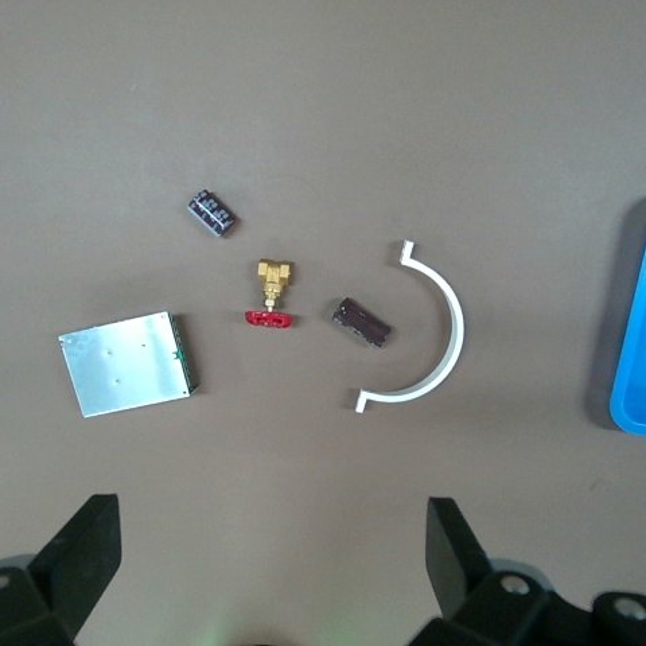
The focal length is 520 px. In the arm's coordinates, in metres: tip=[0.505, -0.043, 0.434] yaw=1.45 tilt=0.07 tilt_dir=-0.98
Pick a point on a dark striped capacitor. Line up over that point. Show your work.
Dark striped capacitor: pixel (214, 214)
Going straight down, the gripper lands at: (317, 331)
Error right in the picture ≈ -0.108 m
Error up in the picture ≈ 0.132 m
Picture right, in the arm's axes = (cos(yaw), sin(yaw)) = (cos(1.45), sin(1.45)) = (0.121, 0.993)
Picture up, in the arm's axes = (-sin(yaw), cos(yaw)) = (-0.993, 0.121)
Move = error right * picture right + error up * picture up = -0.108 * (0.121, 0.993) + 0.132 * (-0.993, 0.121) = (-0.144, -0.091) m
Target = tip + move = (0.505, -0.043) + (-0.144, -0.091) = (0.361, -0.134) m
Length of the move = sqrt((-0.144)^2 + (-0.091)^2) = 0.170 m
Lined up to begin with (within 0.02 m)? 0.170 >= 0.02, so no
